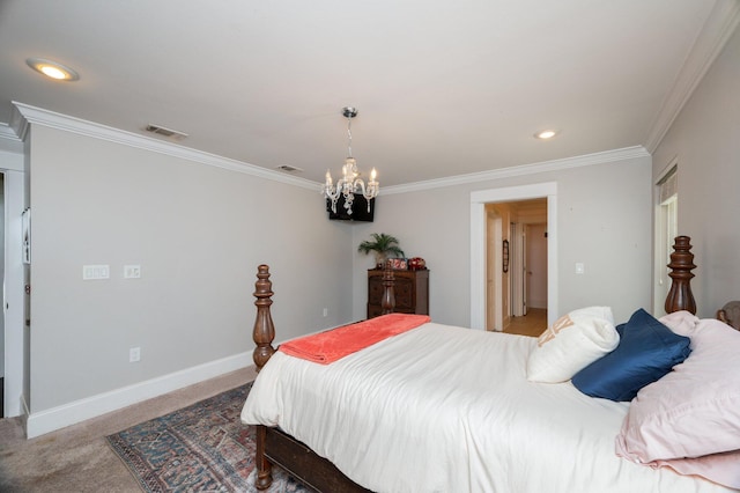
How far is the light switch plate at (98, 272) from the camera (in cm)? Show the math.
Edge pixels: (82, 272), (110, 272)
Actual size ≈ 23.5 cm
Apparent size = 110 - 82 = 28 px
Focal length ≈ 310 px
Distance = focal length · actual size / apparent size = 310 · 23.5 / 28 = 260.2 cm
